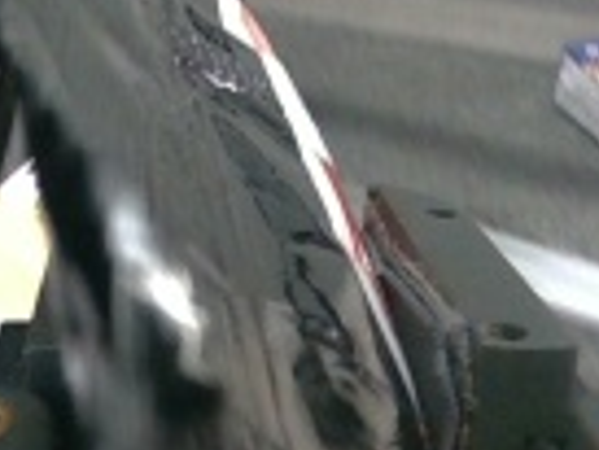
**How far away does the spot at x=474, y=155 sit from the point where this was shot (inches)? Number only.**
54.8

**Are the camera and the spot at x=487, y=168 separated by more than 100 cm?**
Yes.

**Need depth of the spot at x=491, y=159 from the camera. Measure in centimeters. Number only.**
138.2

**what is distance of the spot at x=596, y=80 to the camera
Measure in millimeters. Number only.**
1336

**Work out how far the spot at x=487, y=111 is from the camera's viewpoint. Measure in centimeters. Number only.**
145.5

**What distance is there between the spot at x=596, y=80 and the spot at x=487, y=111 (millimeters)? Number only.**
171

